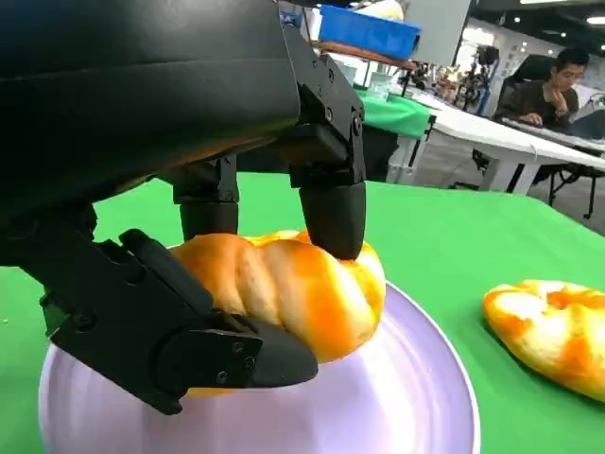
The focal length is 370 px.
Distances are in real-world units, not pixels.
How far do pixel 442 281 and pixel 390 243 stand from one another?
0.219ft

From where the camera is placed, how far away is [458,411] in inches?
6.88

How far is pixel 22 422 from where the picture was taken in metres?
0.146

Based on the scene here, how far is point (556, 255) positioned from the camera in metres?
0.426

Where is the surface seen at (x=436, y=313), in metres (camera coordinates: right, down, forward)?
(0.093, 0.062, 0.270)

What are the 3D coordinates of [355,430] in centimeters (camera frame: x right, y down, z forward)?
(2.2, 9.2, 16.7)

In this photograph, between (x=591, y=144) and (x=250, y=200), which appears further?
(x=591, y=144)

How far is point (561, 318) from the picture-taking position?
233mm

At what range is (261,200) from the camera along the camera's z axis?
1.335 ft

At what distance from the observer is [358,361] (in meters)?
0.207

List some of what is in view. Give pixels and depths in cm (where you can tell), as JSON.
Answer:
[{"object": "plate", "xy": [416, 398], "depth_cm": 18.9}, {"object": "bread", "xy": [284, 288]}]

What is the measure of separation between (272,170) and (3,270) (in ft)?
2.100

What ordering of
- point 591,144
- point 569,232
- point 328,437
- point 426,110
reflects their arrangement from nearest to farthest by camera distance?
1. point 328,437
2. point 569,232
3. point 426,110
4. point 591,144

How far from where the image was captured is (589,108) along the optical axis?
198.8cm

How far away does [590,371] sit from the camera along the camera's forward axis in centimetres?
20.9

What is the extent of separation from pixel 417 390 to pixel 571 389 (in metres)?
0.109

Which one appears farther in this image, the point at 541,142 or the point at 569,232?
the point at 541,142

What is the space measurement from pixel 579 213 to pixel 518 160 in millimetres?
2778
